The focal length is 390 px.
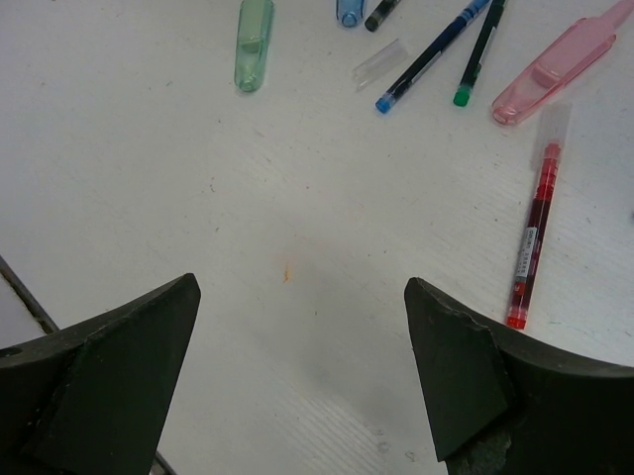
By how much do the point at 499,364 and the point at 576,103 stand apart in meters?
0.234

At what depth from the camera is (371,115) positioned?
0.895ft

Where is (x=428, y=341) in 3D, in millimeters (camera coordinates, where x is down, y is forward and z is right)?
(31, 122, 35)

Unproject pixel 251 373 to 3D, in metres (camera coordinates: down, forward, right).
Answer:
(0.083, 0.247, -0.042)

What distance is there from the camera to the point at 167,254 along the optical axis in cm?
28.4

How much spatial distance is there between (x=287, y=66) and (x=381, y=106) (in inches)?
3.46

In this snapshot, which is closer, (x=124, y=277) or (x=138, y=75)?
(x=124, y=277)

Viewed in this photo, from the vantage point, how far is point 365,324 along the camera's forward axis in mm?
238

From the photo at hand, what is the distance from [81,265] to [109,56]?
0.648 ft

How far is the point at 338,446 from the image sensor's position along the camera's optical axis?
22.3 cm

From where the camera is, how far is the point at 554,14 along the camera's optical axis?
258 millimetres

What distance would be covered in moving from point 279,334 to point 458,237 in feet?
0.418

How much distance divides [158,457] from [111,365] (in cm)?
20.0

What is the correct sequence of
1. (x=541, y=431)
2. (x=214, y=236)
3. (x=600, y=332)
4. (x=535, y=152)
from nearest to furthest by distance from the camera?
(x=541, y=431), (x=600, y=332), (x=535, y=152), (x=214, y=236)

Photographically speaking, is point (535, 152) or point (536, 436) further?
point (535, 152)

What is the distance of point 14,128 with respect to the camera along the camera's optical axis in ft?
1.185

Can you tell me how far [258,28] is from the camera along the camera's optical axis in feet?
0.994

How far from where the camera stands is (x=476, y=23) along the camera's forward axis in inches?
10.65

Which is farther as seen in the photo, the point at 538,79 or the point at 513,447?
the point at 538,79

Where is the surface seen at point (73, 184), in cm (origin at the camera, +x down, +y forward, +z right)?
(-5.0, 32.5, -20.6)

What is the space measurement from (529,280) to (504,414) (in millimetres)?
163

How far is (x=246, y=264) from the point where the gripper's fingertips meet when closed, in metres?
0.125

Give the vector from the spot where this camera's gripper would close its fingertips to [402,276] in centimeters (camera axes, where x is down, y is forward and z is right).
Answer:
(0.4, 9.0, 5.9)

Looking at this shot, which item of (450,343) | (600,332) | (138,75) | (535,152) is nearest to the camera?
(450,343)

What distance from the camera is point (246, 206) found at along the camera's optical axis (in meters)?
0.279

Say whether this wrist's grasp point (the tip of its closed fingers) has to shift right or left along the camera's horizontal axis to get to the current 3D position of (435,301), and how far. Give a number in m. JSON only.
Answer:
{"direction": "right", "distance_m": 0.042}

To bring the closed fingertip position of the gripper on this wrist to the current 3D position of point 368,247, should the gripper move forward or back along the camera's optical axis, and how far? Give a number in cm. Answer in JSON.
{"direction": "forward", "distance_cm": 10.0}
